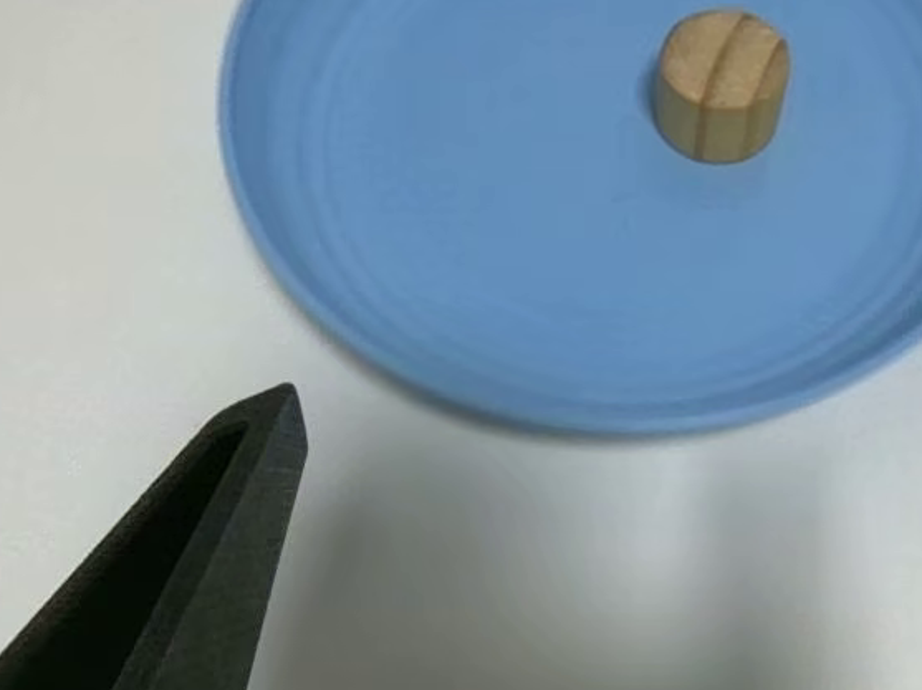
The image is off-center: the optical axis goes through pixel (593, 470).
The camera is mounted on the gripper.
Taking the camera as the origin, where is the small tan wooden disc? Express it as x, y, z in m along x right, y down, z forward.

(0.031, -0.092, 0.258)

